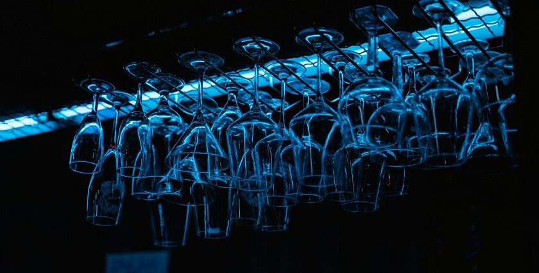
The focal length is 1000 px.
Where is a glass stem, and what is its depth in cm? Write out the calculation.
Position in the image: (440, 46)
Edge pixels: (437, 15), (442, 76)
Size in the image = √((442 - 437)² + (76 - 15)²) = 61 px
Physical size ≈ 8.3 cm
Distance from the camera = focal length × physical size / size in the image = 1000 × 8.3 / 61 = 136.1 cm
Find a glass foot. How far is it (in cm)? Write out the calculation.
Position in the image: (318, 38)
Edge pixels: (296, 37), (344, 38)
Size in the image = √((344 - 296)² + (38 - 37)²) = 48 px
Physical size ≈ 6.8 cm
Distance from the camera = focal length × physical size / size in the image = 1000 × 6.8 / 48 = 141.7 cm
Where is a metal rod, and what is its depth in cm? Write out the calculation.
Position in the image: (232, 79)
Edge pixels: (195, 52), (276, 110)
Size in the image = √((276 - 195)² + (110 - 52)²) = 100 px
Physical size ≈ 14.9 cm
Distance from the camera = focal length × physical size / size in the image = 1000 × 14.9 / 100 = 149.0 cm
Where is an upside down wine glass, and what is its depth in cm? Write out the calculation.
Position in the image: (315, 120)
Edge pixels: (312, 185), (319, 27)
Size in the image = √((319 - 312)² + (185 - 27)²) = 158 px
Physical size ≈ 22.1 cm
Distance from the camera = focal length × physical size / size in the image = 1000 × 22.1 / 158 = 139.9 cm
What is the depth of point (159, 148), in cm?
152.0
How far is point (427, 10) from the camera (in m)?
1.371
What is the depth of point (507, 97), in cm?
125.2
